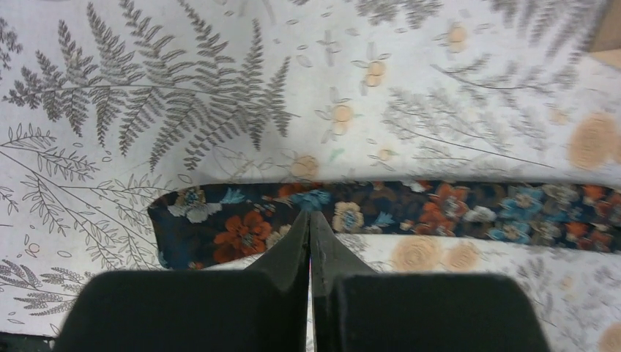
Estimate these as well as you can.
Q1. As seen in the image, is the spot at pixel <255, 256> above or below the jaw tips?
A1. The spot at pixel <255, 256> appears below the jaw tips in the image.

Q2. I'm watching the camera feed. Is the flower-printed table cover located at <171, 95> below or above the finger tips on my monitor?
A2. In the camera image, the flower-printed table cover located at <171, 95> is above the finger tips.

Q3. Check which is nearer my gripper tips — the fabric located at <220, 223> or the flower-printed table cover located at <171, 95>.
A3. The fabric is the closer one.

